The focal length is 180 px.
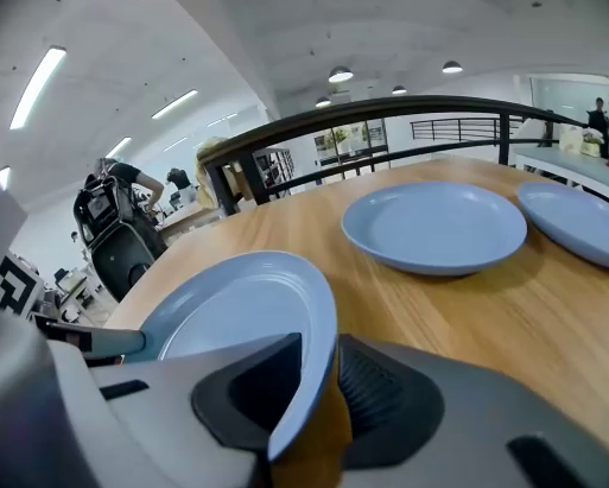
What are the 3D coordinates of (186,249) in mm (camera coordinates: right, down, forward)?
(-341, 15, 475)

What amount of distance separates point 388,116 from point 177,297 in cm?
83.4

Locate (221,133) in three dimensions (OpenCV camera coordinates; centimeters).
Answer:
(-218.7, -284.7, 406.5)

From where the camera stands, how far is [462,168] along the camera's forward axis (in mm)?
409

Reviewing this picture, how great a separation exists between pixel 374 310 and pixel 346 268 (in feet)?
0.231

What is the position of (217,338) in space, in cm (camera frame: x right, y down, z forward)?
(-9.3, 9.9, 16.7)

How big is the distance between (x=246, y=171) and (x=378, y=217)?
22.70 inches

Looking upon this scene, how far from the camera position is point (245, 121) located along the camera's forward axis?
13.156 ft

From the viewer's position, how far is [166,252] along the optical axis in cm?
53.8

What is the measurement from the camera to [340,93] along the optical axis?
465.9 cm

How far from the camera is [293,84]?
13.791 feet

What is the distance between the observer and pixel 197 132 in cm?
391.2

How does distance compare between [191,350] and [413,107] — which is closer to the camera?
[191,350]

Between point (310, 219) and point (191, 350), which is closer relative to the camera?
point (191, 350)

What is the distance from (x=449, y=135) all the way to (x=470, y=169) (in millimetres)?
6317

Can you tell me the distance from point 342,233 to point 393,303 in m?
0.158

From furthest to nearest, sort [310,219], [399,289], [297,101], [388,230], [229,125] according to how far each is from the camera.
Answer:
[297,101], [229,125], [310,219], [388,230], [399,289]

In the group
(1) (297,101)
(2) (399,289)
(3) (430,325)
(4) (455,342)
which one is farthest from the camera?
(1) (297,101)

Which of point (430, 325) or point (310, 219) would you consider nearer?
point (430, 325)

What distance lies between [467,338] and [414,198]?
26.0 centimetres

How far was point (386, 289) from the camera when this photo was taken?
0.166m

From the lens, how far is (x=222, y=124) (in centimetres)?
393.6

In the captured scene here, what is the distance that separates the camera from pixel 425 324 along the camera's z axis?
0.120m
